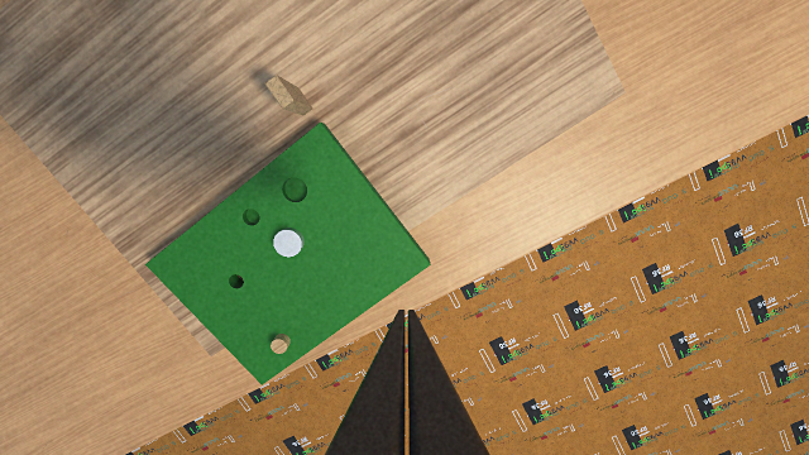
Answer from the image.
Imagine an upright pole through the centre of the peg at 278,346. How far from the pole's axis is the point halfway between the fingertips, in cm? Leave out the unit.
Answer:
14.0
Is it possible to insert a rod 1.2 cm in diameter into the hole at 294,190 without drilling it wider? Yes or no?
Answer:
Yes.
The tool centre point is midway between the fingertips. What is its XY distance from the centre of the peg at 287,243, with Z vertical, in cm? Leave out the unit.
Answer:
8.9
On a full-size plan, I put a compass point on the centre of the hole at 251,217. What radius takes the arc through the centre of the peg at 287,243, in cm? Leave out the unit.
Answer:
3.5
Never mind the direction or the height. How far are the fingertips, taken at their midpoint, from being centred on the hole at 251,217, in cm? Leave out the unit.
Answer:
11.8
